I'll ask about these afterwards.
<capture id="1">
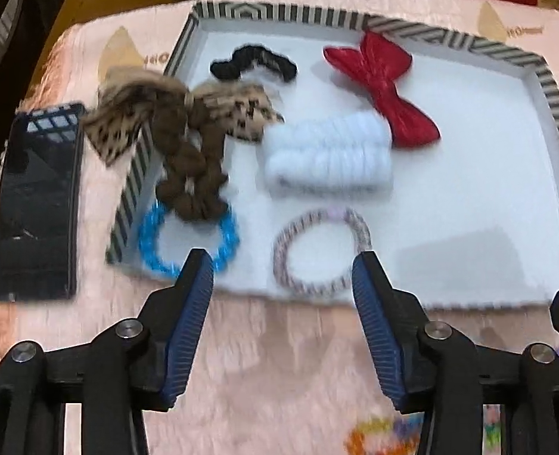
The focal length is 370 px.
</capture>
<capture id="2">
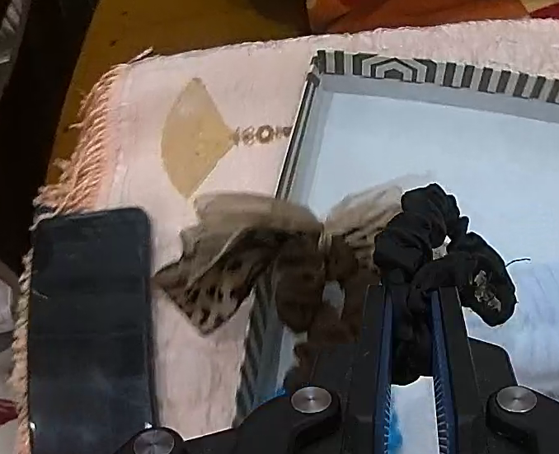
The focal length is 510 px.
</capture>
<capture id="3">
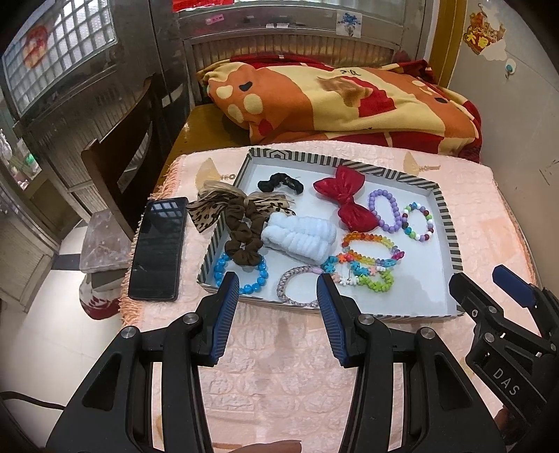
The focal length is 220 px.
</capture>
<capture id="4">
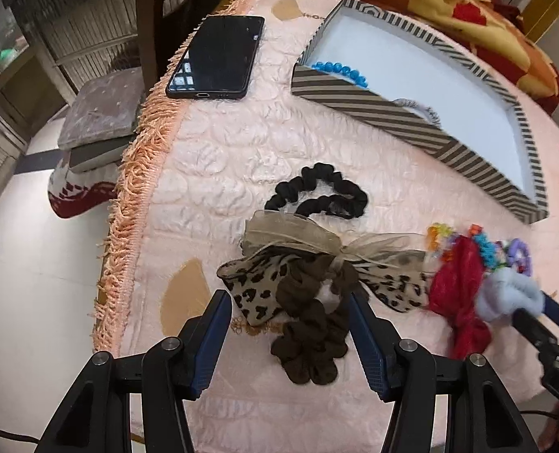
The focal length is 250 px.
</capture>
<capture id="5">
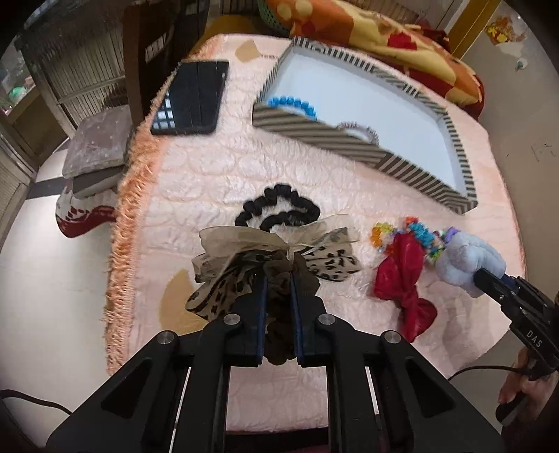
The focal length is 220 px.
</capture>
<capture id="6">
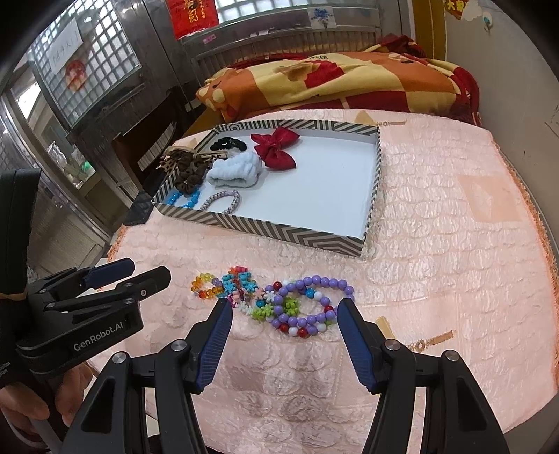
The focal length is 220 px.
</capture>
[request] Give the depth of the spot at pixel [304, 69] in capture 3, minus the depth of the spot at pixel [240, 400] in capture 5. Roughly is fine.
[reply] 0.25 m
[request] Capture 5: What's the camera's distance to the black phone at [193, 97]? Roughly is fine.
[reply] 0.21 m
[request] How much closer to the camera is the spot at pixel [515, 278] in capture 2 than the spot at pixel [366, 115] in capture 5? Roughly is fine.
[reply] 0.05 m
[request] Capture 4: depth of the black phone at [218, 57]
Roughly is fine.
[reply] 0.20 m
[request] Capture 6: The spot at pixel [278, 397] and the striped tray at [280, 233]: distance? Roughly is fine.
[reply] 0.17 m
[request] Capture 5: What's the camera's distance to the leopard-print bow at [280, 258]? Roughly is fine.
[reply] 0.12 m
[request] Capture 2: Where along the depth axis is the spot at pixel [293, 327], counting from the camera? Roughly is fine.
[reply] 0.20 m
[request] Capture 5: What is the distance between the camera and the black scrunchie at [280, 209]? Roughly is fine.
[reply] 0.19 m
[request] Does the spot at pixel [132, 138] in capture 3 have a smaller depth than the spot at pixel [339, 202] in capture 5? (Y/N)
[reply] N
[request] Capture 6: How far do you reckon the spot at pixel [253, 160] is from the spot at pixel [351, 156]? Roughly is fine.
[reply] 0.15 m
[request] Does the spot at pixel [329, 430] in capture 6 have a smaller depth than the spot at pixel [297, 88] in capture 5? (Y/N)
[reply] Y
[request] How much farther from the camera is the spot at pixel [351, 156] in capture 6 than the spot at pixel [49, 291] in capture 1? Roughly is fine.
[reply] 0.10 m
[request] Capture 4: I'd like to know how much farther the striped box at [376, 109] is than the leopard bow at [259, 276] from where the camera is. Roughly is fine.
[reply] 0.04 m
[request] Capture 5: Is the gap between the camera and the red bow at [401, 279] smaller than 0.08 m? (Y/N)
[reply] N
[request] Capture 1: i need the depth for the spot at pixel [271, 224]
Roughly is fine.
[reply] 0.23 m
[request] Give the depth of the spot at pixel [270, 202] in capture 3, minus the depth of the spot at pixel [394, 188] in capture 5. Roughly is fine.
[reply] 0.05 m
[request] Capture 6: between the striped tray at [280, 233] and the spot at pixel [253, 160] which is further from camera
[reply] The spot at pixel [253, 160]
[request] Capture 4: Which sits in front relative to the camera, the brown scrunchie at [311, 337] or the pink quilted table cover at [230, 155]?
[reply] The brown scrunchie
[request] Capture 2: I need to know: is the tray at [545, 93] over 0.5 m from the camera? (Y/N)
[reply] N
